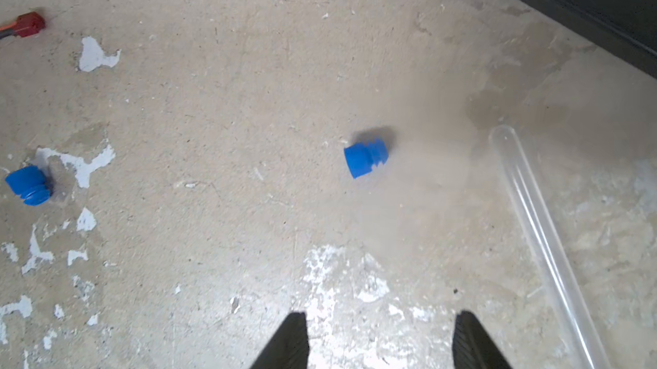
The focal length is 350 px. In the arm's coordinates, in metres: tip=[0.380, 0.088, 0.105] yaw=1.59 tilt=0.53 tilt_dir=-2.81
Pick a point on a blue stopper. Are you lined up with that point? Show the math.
Blue stopper: pixel (367, 153)
Going straight down, the gripper lands at: (410, 244)
Gap right in the picture ≈ -0.021 m
Gap up in the picture ≈ 0.044 m
Picture right, in the arm's axes = (cos(yaw), sin(yaw)) = (cos(1.59), sin(1.59)) = (-0.019, 1.000)
Picture up, in the arm's axes = (-sin(yaw), cos(yaw)) = (-1.000, -0.019)
Move = gap right × picture right + gap up × picture up = -0.021 × (-0.019, 1.000) + 0.044 × (-1.000, -0.019) = (-0.044, -0.022) m
Target = tip + move = (0.380, 0.088) + (-0.044, -0.022) = (0.336, 0.066) m
Length of the move = √((-0.044)² + (-0.022)²) = 0.049 m
Lined up (within 0.02 m)? 0.049 ≥ 0.02, so no
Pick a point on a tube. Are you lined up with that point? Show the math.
Tube: pixel (520, 179)
Going straight down, the gripper lands at: (410, 244)
Gap right in the picture ≈ 0.056 m
Gap up in the picture ≈ 0.033 m
Picture right, in the arm's axes = (cos(yaw), sin(yaw)) = (cos(1.59), sin(1.59)) = (-0.019, 1.000)
Picture up, in the arm's axes = (-sin(yaw), cos(yaw)) = (-1.000, -0.019)
Move = gap right × picture right + gap up × picture up = 0.056 × (-0.019, 1.000) + 0.033 × (-1.000, -0.019) = (-0.034, 0.055) m
Target = tip + move = (0.380, 0.088) + (-0.034, 0.055) = (0.346, 0.143) m
Length of the move = √((-0.034)² + 0.055²) = 0.065 m
Lined up (within 0.02 m)? 0.065 ≥ 0.02, so no
